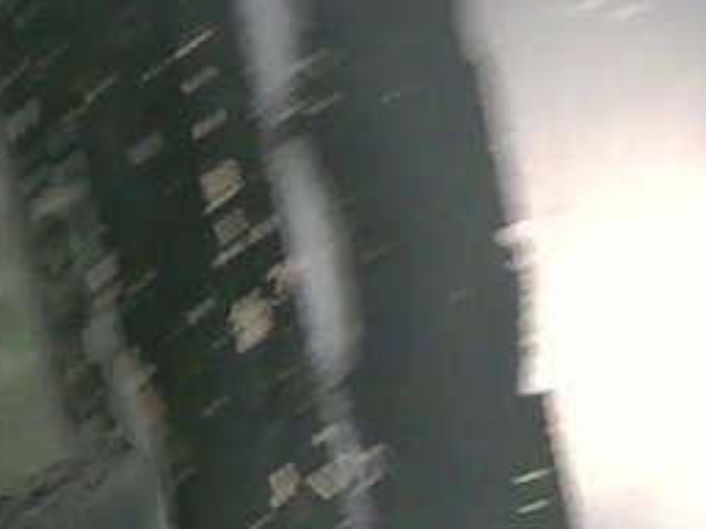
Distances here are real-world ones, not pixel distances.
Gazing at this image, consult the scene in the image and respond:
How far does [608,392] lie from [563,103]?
7.4cm

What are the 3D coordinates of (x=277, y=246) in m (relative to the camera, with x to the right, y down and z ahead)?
(-0.018, -0.004, 0.302)

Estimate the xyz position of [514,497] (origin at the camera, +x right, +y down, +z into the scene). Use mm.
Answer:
(42, 60, 301)

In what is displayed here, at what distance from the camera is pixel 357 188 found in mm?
298

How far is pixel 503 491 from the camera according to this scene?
0.988ft

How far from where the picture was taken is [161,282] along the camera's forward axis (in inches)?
12.04

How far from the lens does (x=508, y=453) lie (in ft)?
0.986

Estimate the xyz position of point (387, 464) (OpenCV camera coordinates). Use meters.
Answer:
(0.010, 0.051, 0.303)

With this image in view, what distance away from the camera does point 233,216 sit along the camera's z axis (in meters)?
0.303

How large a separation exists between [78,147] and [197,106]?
1.21 inches

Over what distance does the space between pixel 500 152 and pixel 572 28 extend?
0.115ft

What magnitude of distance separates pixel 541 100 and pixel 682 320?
0.066 metres

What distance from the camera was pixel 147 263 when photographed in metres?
0.306

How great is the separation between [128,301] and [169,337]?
0.53 inches

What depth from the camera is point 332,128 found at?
0.975 feet

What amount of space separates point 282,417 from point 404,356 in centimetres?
3.5

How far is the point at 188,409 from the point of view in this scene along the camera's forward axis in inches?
12.13

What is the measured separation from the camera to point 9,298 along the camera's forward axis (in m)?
0.309
